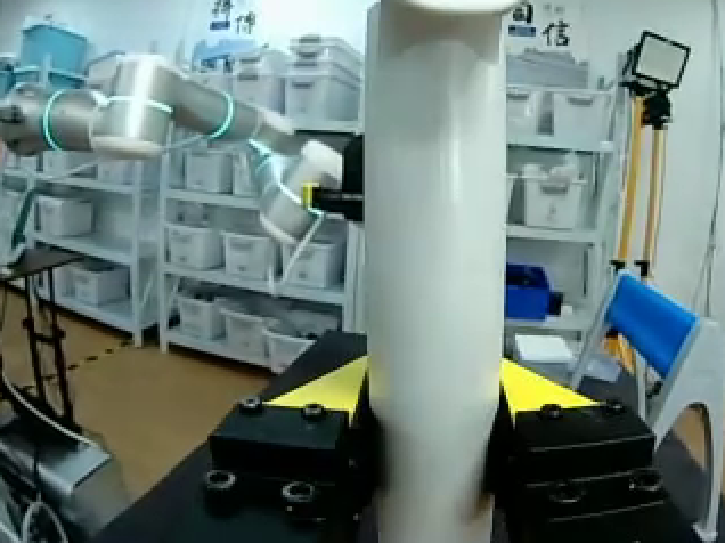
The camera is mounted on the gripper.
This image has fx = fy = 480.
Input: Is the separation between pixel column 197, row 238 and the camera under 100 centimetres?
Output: no
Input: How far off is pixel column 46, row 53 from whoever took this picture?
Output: Looks like 286.6 centimetres.
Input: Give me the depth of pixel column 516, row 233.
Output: The depth is 206.5 centimetres.
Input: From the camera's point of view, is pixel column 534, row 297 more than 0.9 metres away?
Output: yes
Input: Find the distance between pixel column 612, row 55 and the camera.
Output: I'd estimate 229.4 centimetres.
